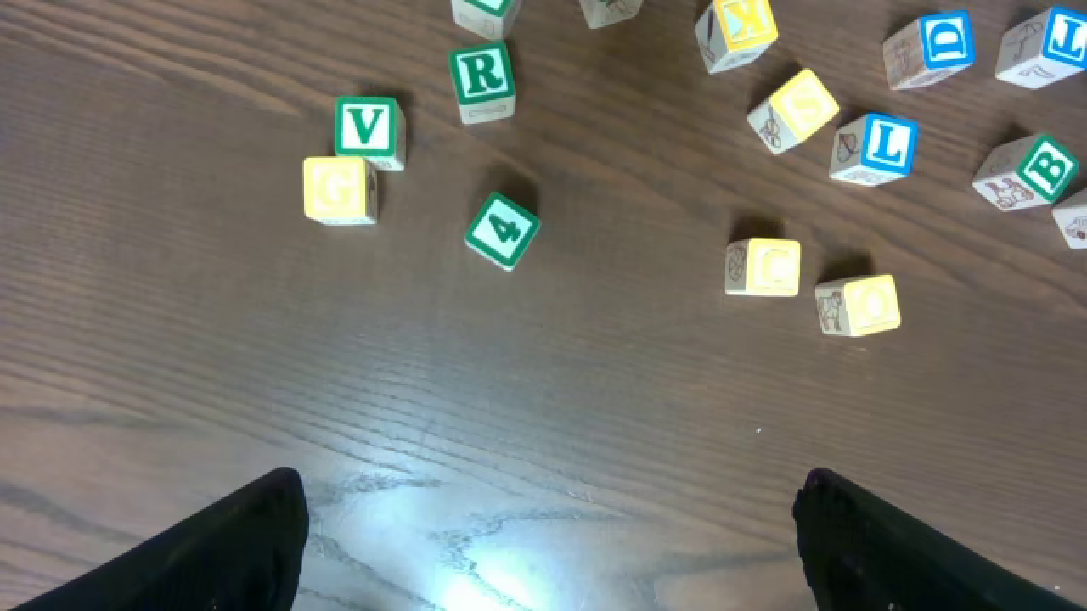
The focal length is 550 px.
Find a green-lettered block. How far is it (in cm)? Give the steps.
Pixel: (503, 228)
Edges: (487, 256), (518, 206)
Span in the image = √((518 - 487)² + (256 - 206)²) = 59 px
Real span ≈ 3.0 cm
Distance = focal length · real span / span in the image = 550 · 3.0 / 59 = 28.0 cm
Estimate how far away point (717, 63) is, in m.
0.310
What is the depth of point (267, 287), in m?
0.302
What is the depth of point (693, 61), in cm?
32.1
